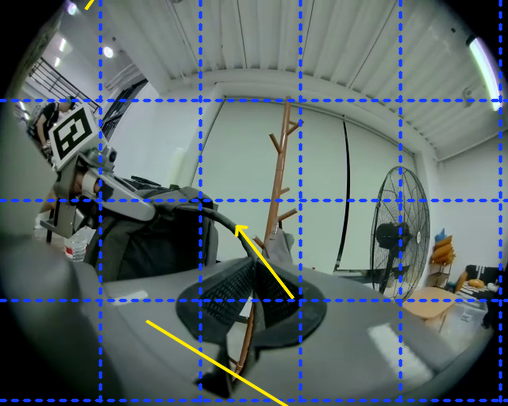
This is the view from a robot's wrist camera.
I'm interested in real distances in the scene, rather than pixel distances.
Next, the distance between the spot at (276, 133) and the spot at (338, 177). About 0.864 m, straight-line.
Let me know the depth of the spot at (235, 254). It's about 1.106 m away.
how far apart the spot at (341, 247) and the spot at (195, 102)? Roughly 2.415 m.
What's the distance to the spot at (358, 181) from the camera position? 1.153 m from the camera.
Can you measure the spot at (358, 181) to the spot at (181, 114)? That's roughly 2.292 m.
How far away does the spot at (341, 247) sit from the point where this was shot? The camera is 1.067 m from the spot at (341, 247).
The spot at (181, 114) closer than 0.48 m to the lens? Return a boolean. false
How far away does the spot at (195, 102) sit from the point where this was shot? It's 1.187 m away.
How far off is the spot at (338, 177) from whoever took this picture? The camera is 1.170 m from the spot at (338, 177).
